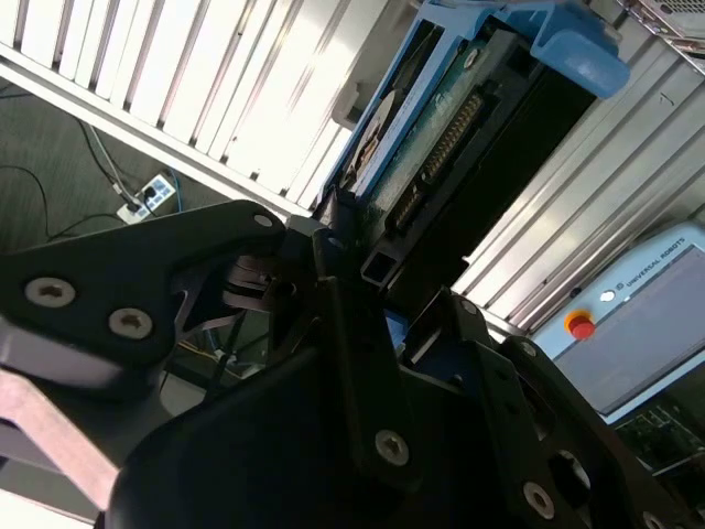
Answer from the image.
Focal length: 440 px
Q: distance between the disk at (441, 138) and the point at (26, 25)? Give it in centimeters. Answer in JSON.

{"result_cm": 54.2}

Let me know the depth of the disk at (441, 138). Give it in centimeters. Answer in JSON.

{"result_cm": 11.0}

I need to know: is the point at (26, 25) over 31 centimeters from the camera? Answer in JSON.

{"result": true}

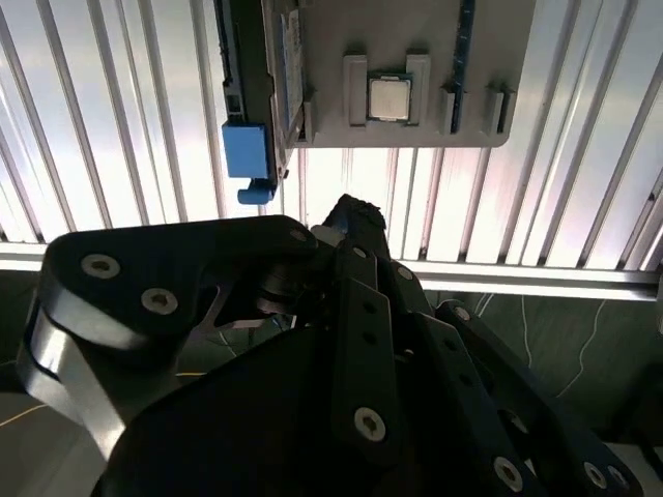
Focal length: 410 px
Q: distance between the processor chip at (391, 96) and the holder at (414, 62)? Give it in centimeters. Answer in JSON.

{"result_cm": 3.0}

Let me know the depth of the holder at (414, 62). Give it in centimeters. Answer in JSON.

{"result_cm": 30.6}

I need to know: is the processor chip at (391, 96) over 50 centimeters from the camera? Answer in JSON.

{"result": false}

